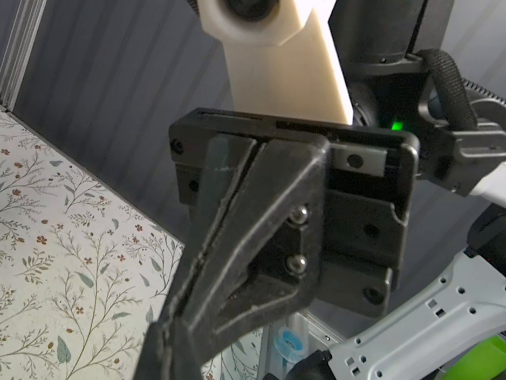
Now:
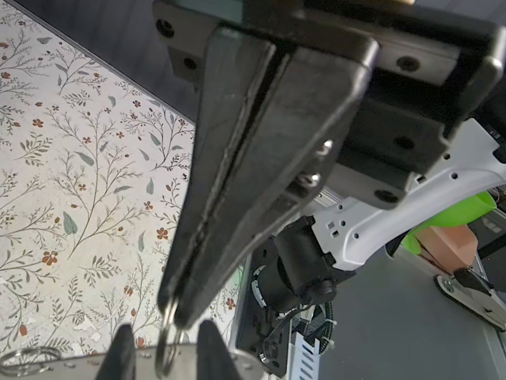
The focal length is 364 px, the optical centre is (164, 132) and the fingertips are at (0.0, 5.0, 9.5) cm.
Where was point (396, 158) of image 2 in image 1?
[372, 252]
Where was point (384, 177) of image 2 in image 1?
[367, 271]
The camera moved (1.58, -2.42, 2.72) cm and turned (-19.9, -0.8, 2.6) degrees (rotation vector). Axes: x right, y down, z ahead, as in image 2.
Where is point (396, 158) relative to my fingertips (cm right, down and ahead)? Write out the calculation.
Same point in image 1: (372, 252)
Lens distortion: small, but non-square pixels can throw off triangulation
Estimated depth ≈ 12.4 cm
Right of the camera = (x − centre x) × depth / focal length = (396 − 164) × 12.4 / 364 = 7.9 cm
Down from the camera = (y − centre y) × depth / focal length = (158 − 132) × 12.4 / 364 = 0.9 cm
From the fingertips = (right, down, depth) − fingertips = (7.9, 0.9, 12.4) − (0.0, 5.0, 9.5) = (7.9, -4.1, 2.9) cm
Between the fingers? no
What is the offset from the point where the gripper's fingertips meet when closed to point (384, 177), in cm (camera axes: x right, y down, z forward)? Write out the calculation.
Same point in image 1: (367, 271)
Lens distortion: small, but non-square pixels can throw off triangulation
Estimated depth ≈ 12.8 cm
Right of the camera = (x − centre x) × depth / focal length = (384 − 164) × 12.8 / 364 = 7.7 cm
Down from the camera = (y − centre y) × depth / focal length = (177 − 132) × 12.8 / 364 = 1.6 cm
From the fingertips = (right, down, depth) − fingertips = (7.7, 1.6, 12.8) − (0.0, 5.0, 9.5) = (7.7, -3.4, 3.3) cm
Between the fingers? no
